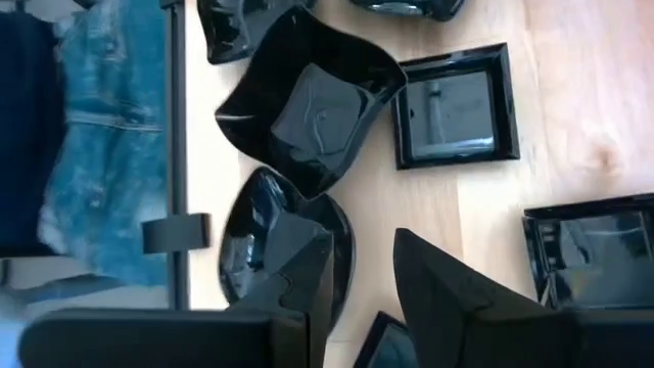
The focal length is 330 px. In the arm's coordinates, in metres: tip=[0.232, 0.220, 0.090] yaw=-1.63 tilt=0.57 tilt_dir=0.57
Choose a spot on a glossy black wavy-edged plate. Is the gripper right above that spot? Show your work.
Glossy black wavy-edged plate: at (276, 221)
Spot straight below the gripper: (401, 231)
Offset right in the picture: about -0.076 m
Offset up in the picture: about 0.005 m
Picture right, in the arm's axes = (cos(yaw), sin(yaw)) = (cos(-1.63), sin(-1.63)) = (-0.059, -0.998)
Picture up, in the arm's axes = (-sin(yaw), cos(yaw)) = (0.998, -0.059)
Move = offset right * picture right + offset up * picture up = -0.076 * (-0.059, -0.998) + 0.005 * (0.998, -0.059) = (0.009, 0.076) m
New position = tip + move = (0.232, 0.220) + (0.009, 0.076) = (0.241, 0.296) m
Distance to move = sqrt(0.009^2 + 0.076^2) = 0.077 m
Lined up (within 0.02 m)? 0.077 >= 0.02, so no
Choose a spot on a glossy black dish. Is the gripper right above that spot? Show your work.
Glossy black dish: at (453, 106)
Spot straight below the gripper: (401, 231)
Offset right in the picture: about 0.032 m
Offset up in the picture: about 0.071 m
Picture right, in the arm's axes = (cos(yaw), sin(yaw)) = (cos(-1.63), sin(-1.63)) = (-0.059, -0.998)
Picture up, in the arm's axes = (-sin(yaw), cos(yaw)) = (0.998, -0.059)
Move = offset right * picture right + offset up * picture up = 0.032 * (-0.059, -0.998) + 0.071 * (0.998, -0.059) = (0.069, -0.036) m
New position = tip + move = (0.232, 0.220) + (0.069, -0.036) = (0.301, 0.184) m
Distance to move = sqrt(0.069^2 + (-0.036)^2) = 0.078 m
Lined up (within 0.02 m)? 0.078 >= 0.02, so no
